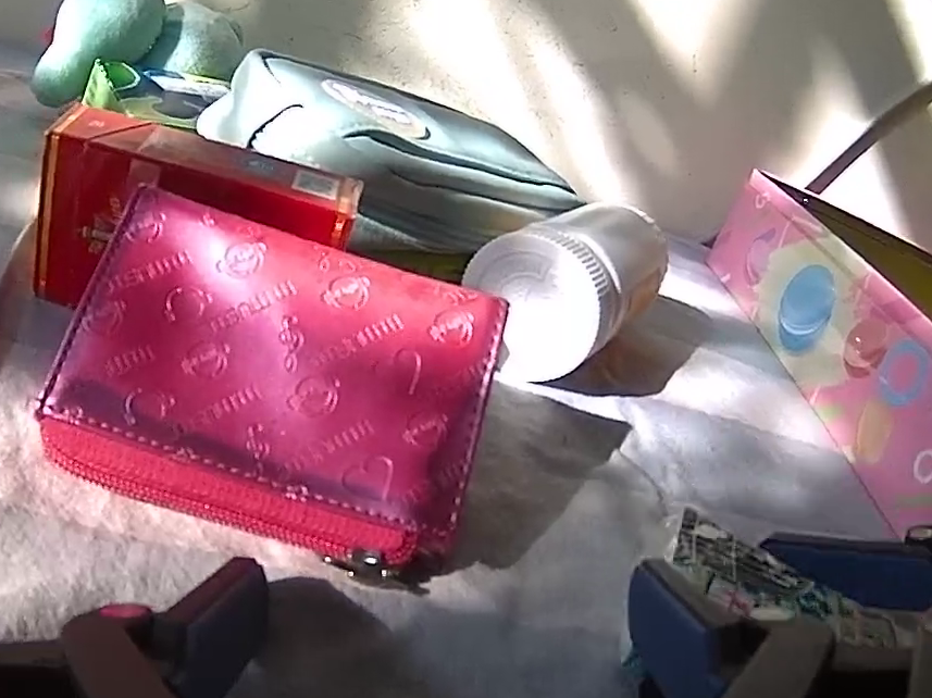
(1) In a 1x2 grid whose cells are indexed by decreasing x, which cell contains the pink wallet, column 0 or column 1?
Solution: column 1
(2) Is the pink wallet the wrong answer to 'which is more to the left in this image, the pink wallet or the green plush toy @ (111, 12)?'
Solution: yes
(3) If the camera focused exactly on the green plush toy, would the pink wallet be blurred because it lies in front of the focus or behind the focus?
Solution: in front of the focus
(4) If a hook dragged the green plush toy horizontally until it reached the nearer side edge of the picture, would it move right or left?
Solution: left
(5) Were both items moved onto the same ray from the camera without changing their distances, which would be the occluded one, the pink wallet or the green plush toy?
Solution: the green plush toy
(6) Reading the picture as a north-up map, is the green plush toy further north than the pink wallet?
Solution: yes
